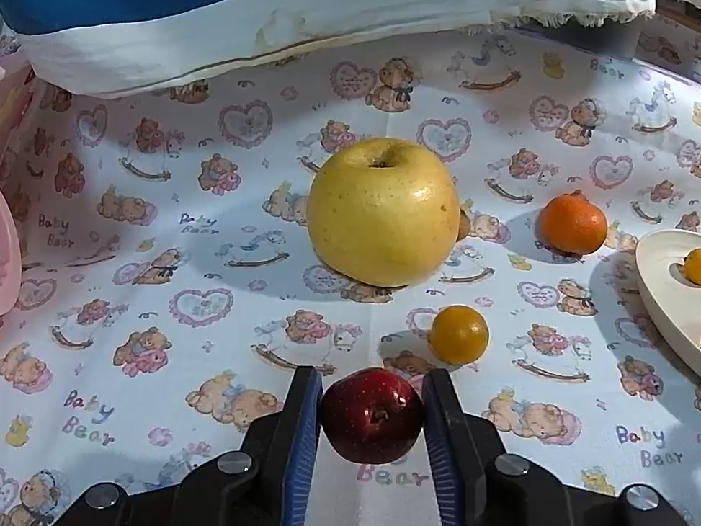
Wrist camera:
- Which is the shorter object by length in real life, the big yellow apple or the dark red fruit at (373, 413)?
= dark red fruit
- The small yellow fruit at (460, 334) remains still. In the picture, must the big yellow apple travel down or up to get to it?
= down
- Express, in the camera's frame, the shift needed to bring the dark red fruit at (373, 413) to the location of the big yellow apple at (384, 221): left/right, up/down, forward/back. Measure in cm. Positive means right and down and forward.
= +0.7, -5.9, +10.5
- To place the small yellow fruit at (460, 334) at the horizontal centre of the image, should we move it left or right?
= left
